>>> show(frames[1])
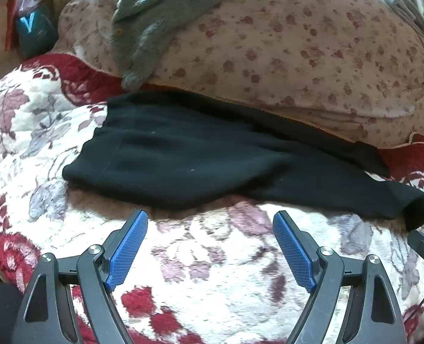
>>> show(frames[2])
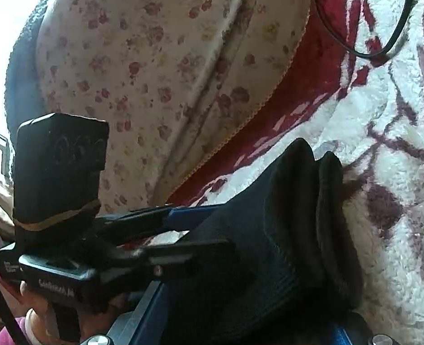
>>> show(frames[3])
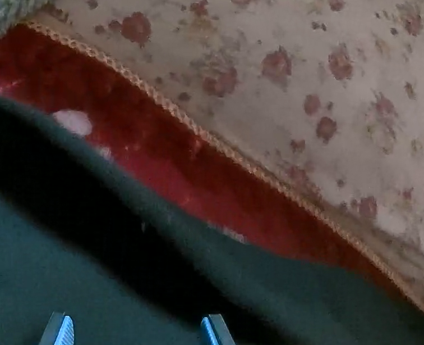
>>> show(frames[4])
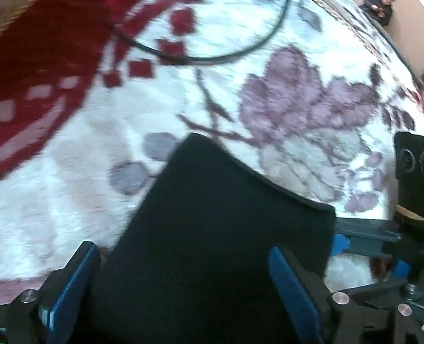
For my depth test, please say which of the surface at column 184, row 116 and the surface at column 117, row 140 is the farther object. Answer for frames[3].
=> the surface at column 184, row 116
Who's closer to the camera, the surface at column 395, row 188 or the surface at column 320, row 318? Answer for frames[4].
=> the surface at column 320, row 318
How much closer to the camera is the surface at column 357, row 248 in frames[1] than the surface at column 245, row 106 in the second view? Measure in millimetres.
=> 222 millimeters
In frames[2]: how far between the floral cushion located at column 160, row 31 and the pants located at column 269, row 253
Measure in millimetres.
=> 436 millimeters
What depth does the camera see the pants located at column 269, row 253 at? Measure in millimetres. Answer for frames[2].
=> 112 millimeters
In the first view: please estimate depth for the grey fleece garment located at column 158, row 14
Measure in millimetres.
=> 314 millimeters
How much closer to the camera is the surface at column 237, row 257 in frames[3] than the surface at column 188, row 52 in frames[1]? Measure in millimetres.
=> 208 millimeters
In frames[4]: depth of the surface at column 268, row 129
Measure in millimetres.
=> 213 millimeters
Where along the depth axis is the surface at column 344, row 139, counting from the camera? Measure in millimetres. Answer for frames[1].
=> 386 millimeters
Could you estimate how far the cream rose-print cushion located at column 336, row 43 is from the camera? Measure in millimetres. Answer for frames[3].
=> 277 millimeters
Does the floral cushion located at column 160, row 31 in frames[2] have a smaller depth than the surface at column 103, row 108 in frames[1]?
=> no
